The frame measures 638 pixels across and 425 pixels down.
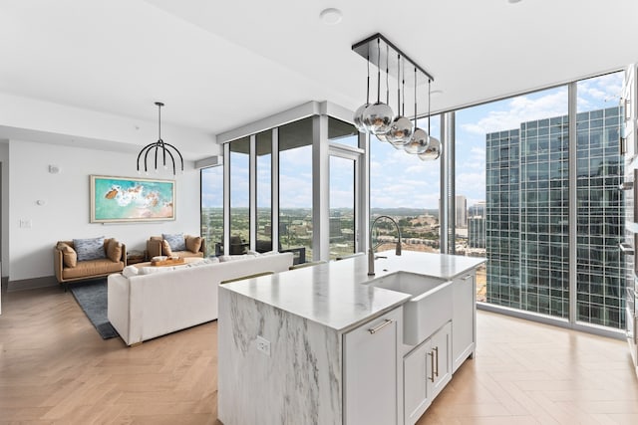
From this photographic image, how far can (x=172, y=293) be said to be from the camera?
3.12 meters

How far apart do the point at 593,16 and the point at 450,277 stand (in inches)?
81.1

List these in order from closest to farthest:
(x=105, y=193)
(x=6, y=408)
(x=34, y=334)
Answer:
(x=6, y=408), (x=34, y=334), (x=105, y=193)

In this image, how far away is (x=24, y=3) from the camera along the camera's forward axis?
2221 millimetres

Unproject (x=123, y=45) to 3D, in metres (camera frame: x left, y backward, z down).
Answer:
(1.81, -2.77, -1.55)

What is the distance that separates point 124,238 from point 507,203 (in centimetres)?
669

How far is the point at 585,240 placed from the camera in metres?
3.21

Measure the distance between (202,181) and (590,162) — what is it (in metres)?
6.94

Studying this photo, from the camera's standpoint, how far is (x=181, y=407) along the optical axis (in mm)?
2010

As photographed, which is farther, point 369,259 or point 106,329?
point 106,329

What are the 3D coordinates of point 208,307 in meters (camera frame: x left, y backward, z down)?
(1.25, -3.40, 1.08)

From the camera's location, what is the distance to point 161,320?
120 inches

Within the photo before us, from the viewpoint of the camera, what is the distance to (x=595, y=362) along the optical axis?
2.54 metres

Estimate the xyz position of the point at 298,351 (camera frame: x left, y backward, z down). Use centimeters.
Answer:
(9, -136, 63)

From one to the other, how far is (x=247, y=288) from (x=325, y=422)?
819mm

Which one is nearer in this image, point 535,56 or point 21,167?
point 535,56

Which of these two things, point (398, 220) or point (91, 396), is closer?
point (91, 396)

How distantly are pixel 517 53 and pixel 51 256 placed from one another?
284 inches

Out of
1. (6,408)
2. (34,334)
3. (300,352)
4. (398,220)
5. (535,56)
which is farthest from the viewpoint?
(398,220)

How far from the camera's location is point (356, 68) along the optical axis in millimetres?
2893

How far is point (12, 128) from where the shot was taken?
163 inches

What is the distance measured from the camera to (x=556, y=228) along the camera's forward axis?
337 centimetres

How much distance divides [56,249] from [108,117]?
2.36 meters
